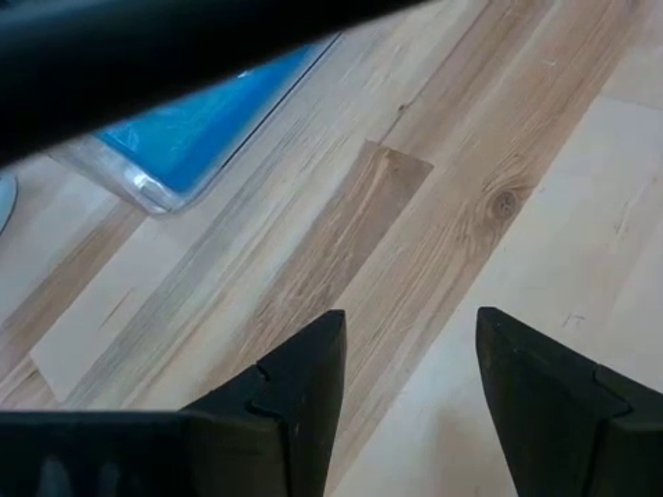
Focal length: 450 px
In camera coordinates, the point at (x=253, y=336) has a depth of 0.196 meters.
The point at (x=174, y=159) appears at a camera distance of 0.252 meters.
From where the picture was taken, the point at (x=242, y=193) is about 0.239 meters away.
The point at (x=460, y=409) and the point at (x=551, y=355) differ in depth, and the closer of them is the point at (x=551, y=355).
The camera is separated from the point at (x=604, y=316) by 0.142 meters.
